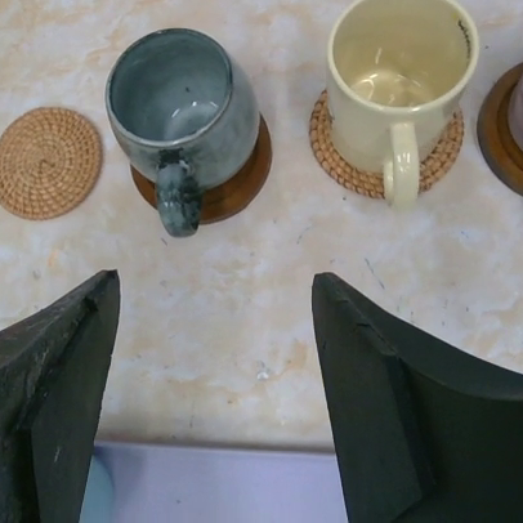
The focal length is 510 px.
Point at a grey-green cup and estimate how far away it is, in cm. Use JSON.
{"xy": [182, 110], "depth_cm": 36.1}
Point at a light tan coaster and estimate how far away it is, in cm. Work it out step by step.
Position in the image: (44, 169)
Edges: (27, 217), (64, 109)
Size in the image = √((64 - 27)² + (217 - 109)²) = 114 px
Actual size ≈ 9.5 cm
Depth = focal length × actual size / size in the image = 510 × 9.5 / 114 = 42.5 cm
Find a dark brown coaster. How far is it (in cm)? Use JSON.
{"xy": [236, 193], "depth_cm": 36.7}
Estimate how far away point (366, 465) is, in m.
0.10
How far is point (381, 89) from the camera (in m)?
0.34
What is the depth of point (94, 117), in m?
0.42
